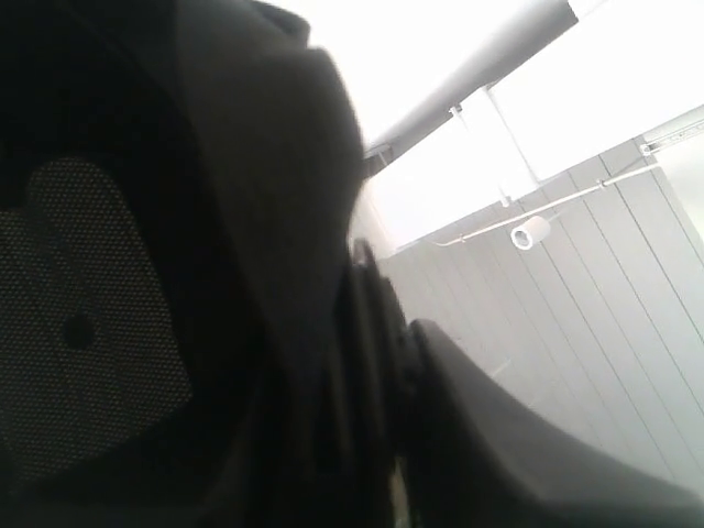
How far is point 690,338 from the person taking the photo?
2.978 meters

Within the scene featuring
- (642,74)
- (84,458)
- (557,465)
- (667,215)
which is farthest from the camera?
(667,215)

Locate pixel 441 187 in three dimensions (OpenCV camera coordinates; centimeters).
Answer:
(52.0, -29.3, 307.5)

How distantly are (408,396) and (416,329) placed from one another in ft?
0.044

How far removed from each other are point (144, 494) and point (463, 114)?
285.5cm

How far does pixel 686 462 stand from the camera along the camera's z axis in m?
3.225

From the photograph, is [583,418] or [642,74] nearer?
[642,74]

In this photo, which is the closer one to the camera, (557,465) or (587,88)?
(557,465)

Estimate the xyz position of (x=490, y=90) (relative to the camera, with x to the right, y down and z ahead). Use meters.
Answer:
(0.674, -0.715, 2.621)

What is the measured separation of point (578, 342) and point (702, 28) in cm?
215.6

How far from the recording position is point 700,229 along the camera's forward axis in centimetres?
227.8

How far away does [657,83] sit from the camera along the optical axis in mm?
2072

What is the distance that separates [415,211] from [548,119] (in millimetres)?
1078

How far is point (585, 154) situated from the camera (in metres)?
2.366

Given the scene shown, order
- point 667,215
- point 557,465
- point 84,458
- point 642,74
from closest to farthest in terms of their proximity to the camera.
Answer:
point 557,465
point 84,458
point 642,74
point 667,215

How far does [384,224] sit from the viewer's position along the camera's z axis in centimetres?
360.1

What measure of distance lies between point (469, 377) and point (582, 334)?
3.739 m

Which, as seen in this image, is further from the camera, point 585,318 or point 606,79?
point 585,318

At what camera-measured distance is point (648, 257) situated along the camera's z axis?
301.8 centimetres

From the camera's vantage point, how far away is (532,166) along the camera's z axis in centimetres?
258.0

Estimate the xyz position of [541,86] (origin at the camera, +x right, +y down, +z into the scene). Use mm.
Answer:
(847, -675, 2409)

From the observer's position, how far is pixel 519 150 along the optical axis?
101.58 inches

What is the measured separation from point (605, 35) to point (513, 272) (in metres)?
1.868
